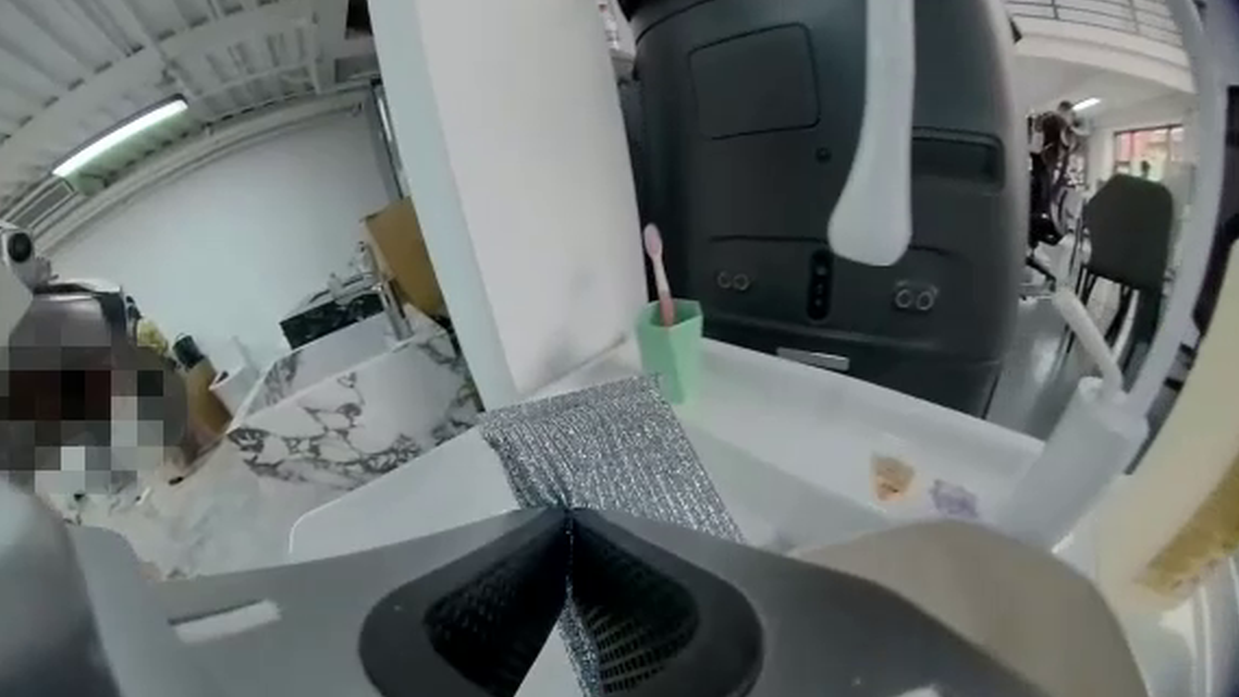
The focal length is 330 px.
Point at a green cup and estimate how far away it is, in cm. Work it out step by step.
Pixel: (667, 351)
Edges: (641, 351), (700, 351)
Apparent size = 700 − 641 = 59 px
Real size ≈ 5.7 cm
Depth = focal length × real size / apparent size = 330 × 5.7 / 59 = 31.9 cm
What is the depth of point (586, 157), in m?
0.38
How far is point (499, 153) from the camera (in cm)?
31.1
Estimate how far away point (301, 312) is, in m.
1.11
